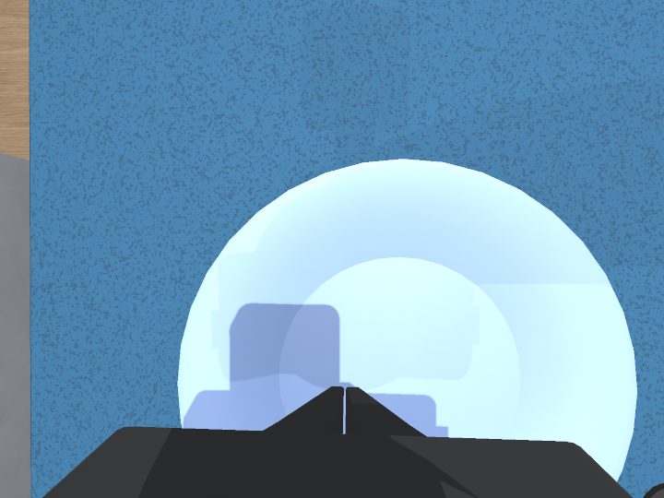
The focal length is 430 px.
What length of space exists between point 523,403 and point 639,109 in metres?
0.139

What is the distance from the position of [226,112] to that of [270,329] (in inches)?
3.97

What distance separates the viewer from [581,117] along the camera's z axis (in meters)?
0.191

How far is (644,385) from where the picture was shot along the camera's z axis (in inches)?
7.49

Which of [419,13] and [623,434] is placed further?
[419,13]

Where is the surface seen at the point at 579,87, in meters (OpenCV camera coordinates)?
(0.109, -0.071, 0.191)

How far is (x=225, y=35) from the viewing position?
198 mm

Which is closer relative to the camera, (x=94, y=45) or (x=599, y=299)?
(x=599, y=299)

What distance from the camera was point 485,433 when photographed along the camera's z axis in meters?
0.190

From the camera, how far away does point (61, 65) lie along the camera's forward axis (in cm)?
20.1

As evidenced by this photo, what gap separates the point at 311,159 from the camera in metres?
0.196

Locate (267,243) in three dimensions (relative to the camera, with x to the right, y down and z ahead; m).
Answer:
(-0.027, -0.003, 0.182)

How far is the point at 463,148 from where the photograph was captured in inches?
7.60

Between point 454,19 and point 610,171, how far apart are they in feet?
0.316

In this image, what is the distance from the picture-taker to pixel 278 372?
193mm

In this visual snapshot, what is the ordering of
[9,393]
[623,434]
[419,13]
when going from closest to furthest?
[623,434]
[419,13]
[9,393]
